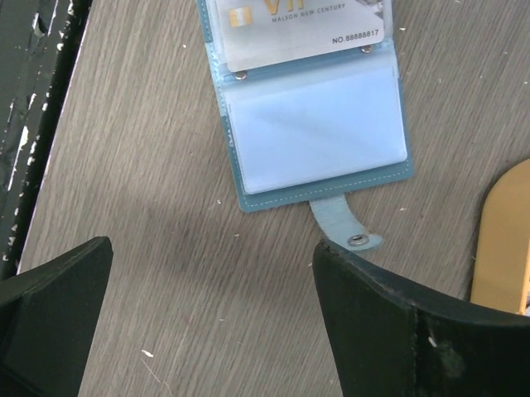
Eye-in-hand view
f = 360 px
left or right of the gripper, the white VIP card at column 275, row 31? Right.
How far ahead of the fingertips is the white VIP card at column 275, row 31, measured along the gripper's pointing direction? 108 millimeters.
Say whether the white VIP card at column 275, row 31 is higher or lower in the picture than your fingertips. Higher.
